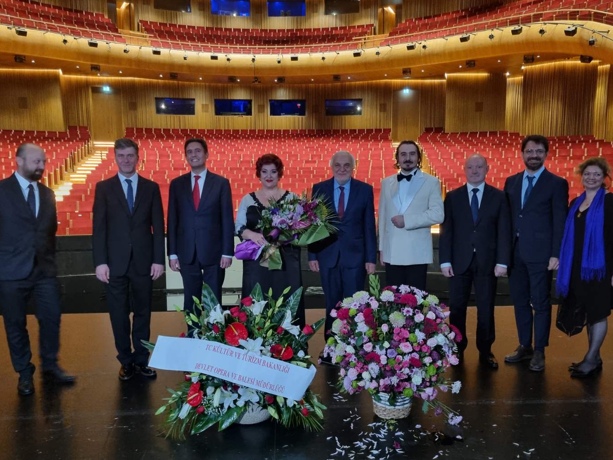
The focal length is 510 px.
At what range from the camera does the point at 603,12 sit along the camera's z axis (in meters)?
10.4

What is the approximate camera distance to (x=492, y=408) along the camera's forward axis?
230cm

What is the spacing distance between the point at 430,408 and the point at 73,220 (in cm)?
556

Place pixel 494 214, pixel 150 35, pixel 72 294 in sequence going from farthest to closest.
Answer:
1. pixel 150 35
2. pixel 72 294
3. pixel 494 214

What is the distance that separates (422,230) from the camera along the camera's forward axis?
2932 mm

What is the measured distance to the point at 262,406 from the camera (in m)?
2.11

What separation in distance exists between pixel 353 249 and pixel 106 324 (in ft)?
6.53

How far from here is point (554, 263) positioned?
2.72 metres

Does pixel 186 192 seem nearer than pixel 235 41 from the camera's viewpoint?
Yes

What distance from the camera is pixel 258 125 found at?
17285mm

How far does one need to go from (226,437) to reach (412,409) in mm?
851

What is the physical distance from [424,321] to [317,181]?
273 inches

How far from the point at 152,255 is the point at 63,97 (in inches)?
589

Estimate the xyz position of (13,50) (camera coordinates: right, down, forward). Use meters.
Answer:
(-6.89, -4.22, 12.23)

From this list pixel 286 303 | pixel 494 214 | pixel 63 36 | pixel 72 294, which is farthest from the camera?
pixel 63 36

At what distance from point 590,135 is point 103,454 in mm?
13870

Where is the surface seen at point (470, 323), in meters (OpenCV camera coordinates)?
(1.19, 0.68, 3.66)

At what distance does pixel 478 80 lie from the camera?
15.4 metres

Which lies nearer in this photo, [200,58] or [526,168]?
[526,168]

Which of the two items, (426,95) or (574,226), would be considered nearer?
(574,226)

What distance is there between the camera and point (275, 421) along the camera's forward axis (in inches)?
86.2

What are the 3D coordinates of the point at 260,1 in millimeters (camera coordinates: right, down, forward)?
(-1573, -7787, 17580)

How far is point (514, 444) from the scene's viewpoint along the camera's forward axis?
77.4 inches
